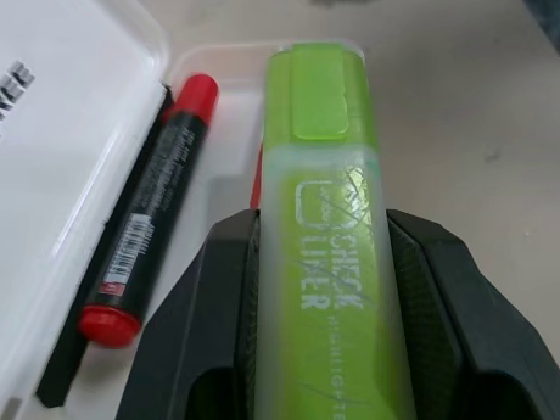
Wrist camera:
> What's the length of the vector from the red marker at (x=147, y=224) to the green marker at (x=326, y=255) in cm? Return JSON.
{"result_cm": 8.8}
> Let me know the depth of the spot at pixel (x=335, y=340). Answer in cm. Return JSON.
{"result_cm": 7.5}
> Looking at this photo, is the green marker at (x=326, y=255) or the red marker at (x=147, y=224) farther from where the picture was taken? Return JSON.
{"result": "red marker"}
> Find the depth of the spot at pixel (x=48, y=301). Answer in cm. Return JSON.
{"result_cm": 12.5}
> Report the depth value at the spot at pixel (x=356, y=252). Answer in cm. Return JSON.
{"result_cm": 8.3}
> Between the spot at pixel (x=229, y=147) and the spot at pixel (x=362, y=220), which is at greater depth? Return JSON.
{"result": "spot at pixel (x=229, y=147)"}
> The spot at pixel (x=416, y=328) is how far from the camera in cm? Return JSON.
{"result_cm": 7.4}
